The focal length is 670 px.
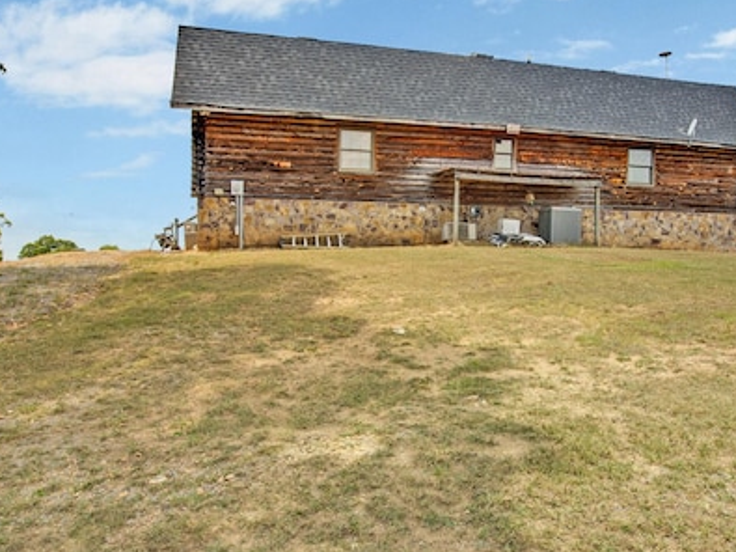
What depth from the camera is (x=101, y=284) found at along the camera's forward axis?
16.2 metres

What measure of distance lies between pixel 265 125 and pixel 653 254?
1438cm

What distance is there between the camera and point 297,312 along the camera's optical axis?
12445 mm

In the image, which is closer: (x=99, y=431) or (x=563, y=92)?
(x=99, y=431)

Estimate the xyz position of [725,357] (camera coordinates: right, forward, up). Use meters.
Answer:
(4.87, 8.61, -1.10)

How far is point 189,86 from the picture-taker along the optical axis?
24.4 m

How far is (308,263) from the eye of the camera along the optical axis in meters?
18.0

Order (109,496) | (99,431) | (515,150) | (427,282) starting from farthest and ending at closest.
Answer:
(515,150)
(427,282)
(99,431)
(109,496)

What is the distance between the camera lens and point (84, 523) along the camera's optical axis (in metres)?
5.66

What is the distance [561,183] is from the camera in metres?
25.2

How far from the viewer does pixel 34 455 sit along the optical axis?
7207 mm

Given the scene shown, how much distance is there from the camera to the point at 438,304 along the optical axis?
1263 cm

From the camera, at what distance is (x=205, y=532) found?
5.23 metres

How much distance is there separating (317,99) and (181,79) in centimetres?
477

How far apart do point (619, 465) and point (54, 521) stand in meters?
4.72

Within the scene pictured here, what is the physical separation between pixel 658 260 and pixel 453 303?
31.7 ft

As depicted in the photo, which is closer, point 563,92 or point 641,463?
point 641,463

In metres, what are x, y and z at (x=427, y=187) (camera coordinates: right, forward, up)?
(2.35, 25.79, 3.45)

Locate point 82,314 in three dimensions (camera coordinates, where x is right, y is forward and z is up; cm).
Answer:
(-533, 1343, -71)

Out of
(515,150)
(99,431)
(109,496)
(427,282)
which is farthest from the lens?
(515,150)

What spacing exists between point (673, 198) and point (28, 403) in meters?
26.4

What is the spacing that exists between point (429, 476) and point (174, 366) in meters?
5.12
